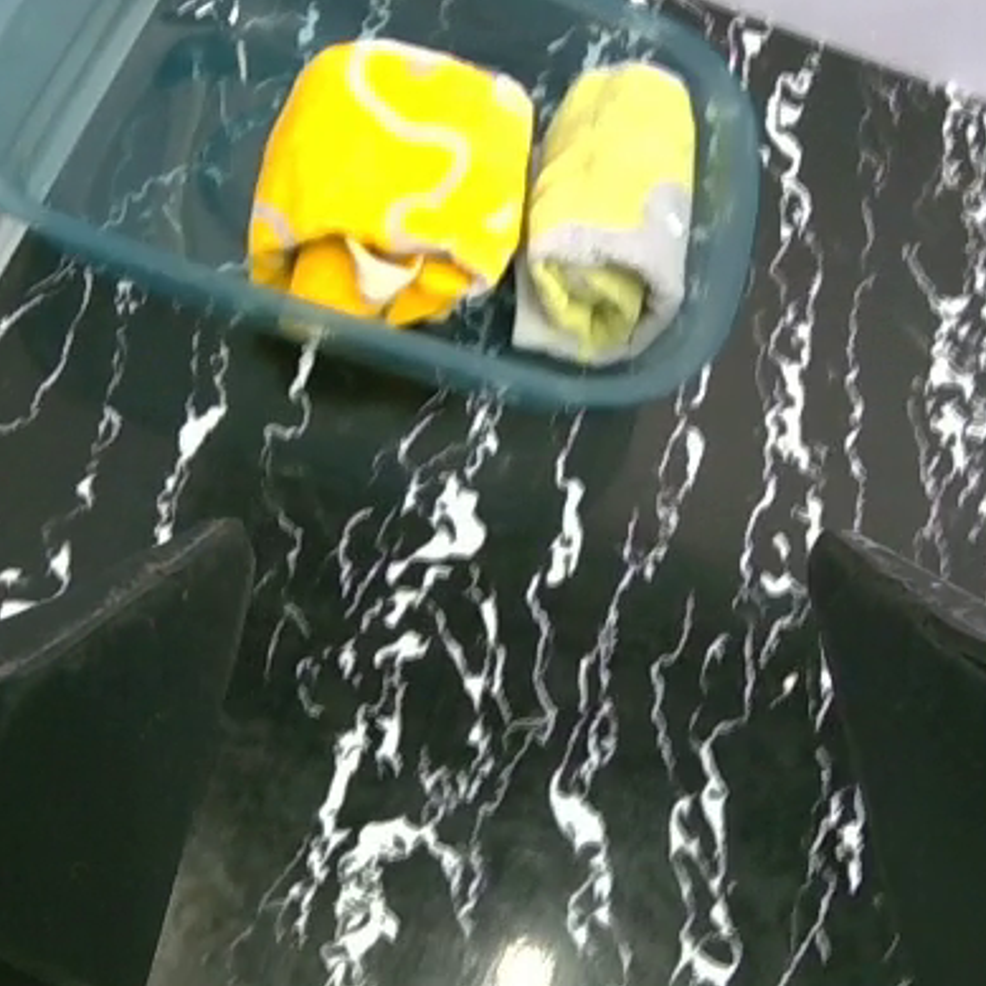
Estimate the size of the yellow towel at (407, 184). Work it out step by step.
Real size ≈ 12.3 cm
Opposite edges: (264, 152), (521, 211)
Size in pixels = √((521 - 264)² + (211 - 152)²) = 264 px
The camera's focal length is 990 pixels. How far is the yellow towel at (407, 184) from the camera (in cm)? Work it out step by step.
Distance = focal length · real size / size in pixels = 990 · 12.3 / 264 = 46.1 cm
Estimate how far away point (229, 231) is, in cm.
49.6
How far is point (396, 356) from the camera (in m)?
0.435
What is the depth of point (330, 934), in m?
0.376
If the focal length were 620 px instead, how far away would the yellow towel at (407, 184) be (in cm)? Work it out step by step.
Distance = focal length · real size / size in pixels = 620 · 12.3 / 264 = 28.9 cm
